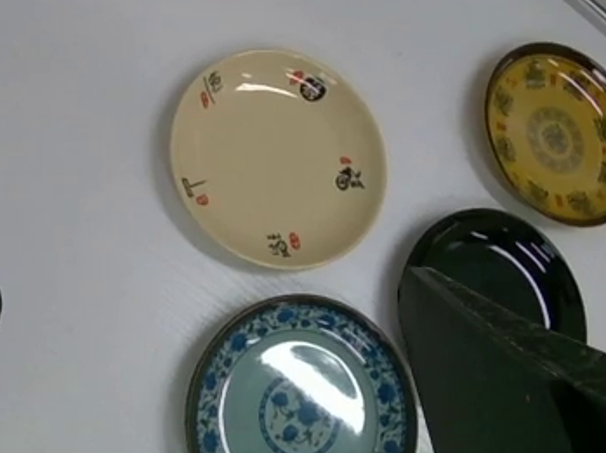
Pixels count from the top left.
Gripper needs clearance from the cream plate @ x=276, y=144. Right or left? left
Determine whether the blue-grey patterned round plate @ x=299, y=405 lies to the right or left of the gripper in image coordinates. right
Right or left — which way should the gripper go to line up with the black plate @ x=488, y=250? right
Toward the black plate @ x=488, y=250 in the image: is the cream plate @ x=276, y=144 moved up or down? down
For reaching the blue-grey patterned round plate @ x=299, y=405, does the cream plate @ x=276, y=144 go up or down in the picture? down
